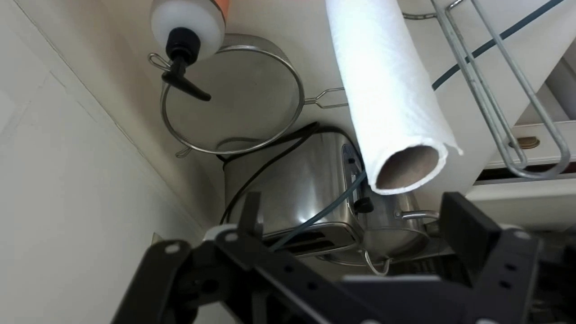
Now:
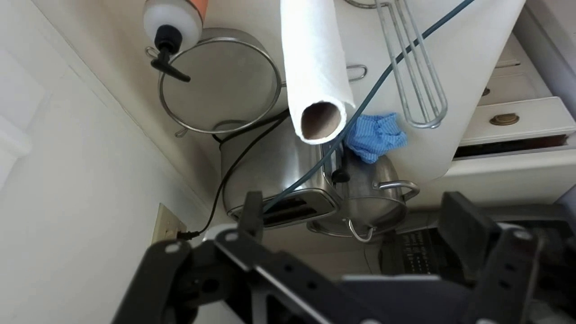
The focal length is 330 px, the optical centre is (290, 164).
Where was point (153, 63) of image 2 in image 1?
[165, 76]
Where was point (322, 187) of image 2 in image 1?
[345, 220]
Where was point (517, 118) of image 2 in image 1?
[538, 142]
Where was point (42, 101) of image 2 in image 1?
[14, 118]
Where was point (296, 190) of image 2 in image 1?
[316, 223]
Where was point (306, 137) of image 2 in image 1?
[378, 186]
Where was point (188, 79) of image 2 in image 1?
[208, 97]
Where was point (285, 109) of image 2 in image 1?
[303, 127]
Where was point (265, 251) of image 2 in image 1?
on the gripper
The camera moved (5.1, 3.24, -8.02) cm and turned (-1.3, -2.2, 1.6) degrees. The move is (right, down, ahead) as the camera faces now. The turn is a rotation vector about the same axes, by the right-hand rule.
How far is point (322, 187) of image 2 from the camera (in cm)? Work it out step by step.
Same point in image 1: (345, 220)
Lens distortion: small
Corrected for the turn = (345, 220) rotated by (1.3, 2.2, -1.6) degrees = (359, 211)
Shift in x = 359 - 322 = 37 px
Pixels from centre = 359 - 290 = 69 px
Depth = (focal length * move right - pixels from centre * move ahead) / shift = (330 * 5.1 - 69 * (-8.02)) / 37 = (1683 - (-553.38)) / 37 = 2236.38 / 37 = 60.4 cm
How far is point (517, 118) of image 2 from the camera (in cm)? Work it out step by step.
Same point in image 1: (538, 142)
Lens distortion: small
Corrected for the turn = (538, 142) rotated by (1.3, 2.2, -1.6) degrees = (558, 126)
Shift in x = 558 - 517 = 41 px
Pixels from centre = 558 - 290 = 268 px
Depth = (focal length * move right - pixels from centre * move ahead) / shift = (330 * 5.1 - 268 * (-8.02)) / 41 = (1683 - (-2149.36)) / 41 = 3832.36 / 41 = 93.5 cm
